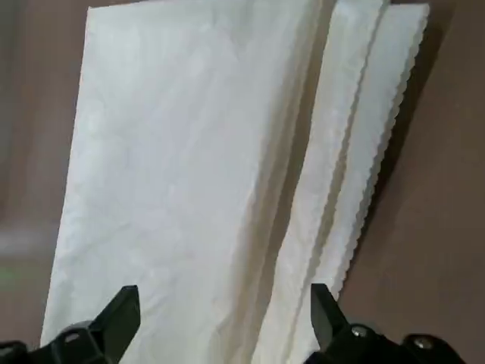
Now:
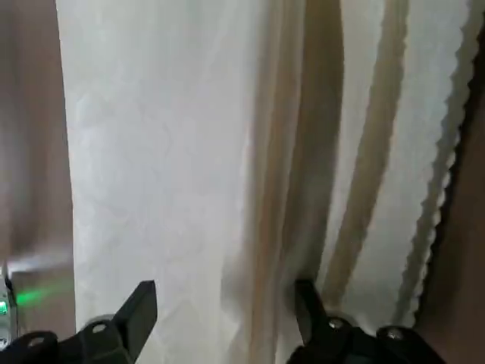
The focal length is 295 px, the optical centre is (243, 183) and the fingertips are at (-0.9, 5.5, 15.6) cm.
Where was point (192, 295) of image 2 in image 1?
[177, 291]
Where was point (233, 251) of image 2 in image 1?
[225, 263]
